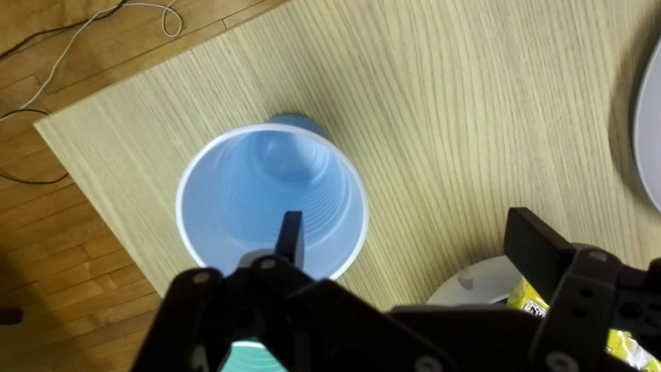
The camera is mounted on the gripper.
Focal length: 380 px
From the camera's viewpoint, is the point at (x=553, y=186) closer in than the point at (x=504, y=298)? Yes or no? No
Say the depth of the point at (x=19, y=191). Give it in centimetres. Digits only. 108.1
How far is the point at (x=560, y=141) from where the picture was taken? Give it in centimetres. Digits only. 29.3
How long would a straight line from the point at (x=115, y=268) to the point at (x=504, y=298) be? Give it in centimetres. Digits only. 125.0
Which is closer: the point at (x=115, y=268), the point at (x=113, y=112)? point at (x=113, y=112)
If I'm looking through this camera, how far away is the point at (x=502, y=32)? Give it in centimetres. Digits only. 26.3
